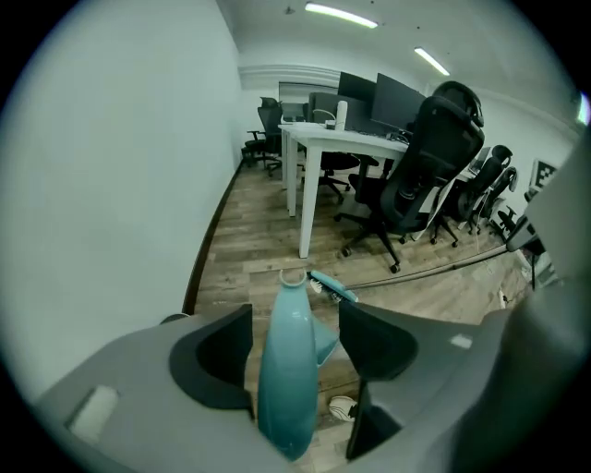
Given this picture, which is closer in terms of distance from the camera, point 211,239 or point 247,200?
point 211,239

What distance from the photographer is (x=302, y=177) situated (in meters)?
1.794

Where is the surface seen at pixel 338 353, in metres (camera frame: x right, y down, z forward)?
(0.207, 0.559, 0.521)

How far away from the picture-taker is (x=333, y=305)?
2.293 ft

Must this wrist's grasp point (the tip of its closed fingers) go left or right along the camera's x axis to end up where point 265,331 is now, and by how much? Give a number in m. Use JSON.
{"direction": "left", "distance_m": 0.152}

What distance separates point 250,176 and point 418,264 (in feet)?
7.589

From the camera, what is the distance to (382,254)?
96.6 cm

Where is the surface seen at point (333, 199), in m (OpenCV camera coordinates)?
(0.454, -0.428, 1.543)

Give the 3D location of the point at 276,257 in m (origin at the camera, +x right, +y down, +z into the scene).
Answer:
(-0.124, 0.147, 0.926)

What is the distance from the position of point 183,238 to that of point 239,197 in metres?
0.969

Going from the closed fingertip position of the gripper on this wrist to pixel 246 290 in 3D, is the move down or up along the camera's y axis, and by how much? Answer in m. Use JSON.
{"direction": "down", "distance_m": 0.265}

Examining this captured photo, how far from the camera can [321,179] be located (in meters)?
1.569

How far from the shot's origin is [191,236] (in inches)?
29.66

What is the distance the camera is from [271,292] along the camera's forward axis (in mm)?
747

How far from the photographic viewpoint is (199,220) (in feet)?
2.874

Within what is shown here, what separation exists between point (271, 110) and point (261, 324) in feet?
8.157

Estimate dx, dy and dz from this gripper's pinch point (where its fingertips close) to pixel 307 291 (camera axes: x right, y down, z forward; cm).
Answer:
(6.8, 26.8, 64.8)

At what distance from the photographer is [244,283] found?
0.777m

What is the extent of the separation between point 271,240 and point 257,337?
25.80 inches

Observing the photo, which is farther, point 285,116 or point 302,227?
point 285,116

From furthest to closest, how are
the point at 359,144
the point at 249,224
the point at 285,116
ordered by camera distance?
the point at 285,116 > the point at 249,224 > the point at 359,144

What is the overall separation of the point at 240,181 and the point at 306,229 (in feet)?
5.280

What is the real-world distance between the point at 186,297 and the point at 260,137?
2.983m

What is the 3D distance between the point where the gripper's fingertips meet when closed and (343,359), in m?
0.693

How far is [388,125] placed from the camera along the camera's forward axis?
2.398ft

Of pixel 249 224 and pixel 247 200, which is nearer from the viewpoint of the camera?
pixel 249 224

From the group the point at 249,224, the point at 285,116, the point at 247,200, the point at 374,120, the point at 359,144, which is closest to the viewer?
the point at 359,144
